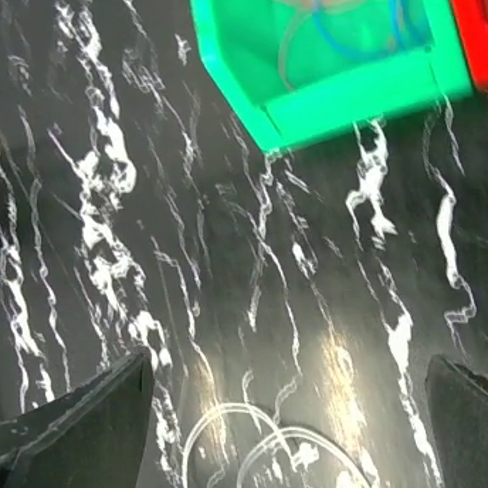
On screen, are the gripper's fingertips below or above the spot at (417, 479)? above
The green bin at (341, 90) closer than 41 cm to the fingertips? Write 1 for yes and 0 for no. 1
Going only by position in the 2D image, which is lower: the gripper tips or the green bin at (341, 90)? the gripper tips
